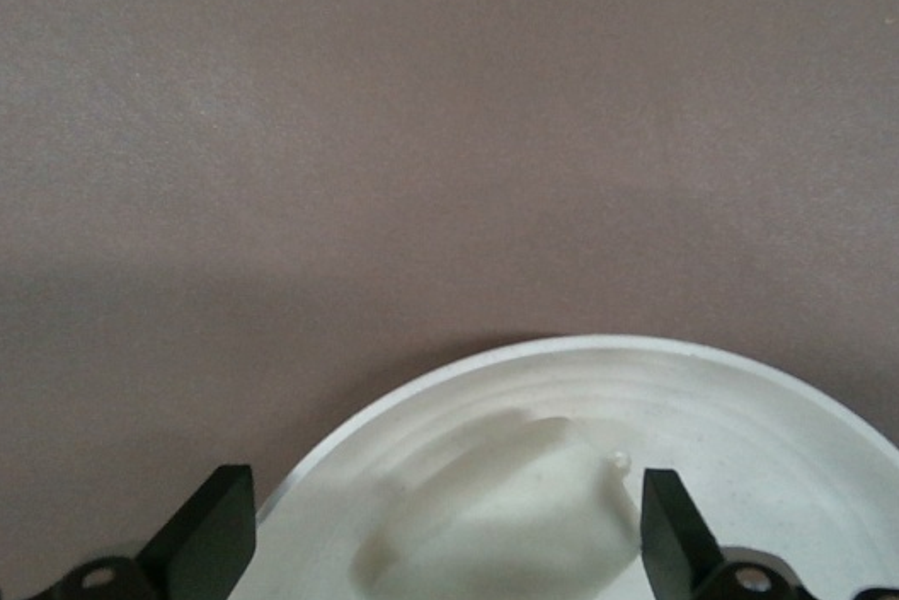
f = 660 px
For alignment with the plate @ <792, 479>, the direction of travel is right.
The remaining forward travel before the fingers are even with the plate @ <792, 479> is 0.013m.
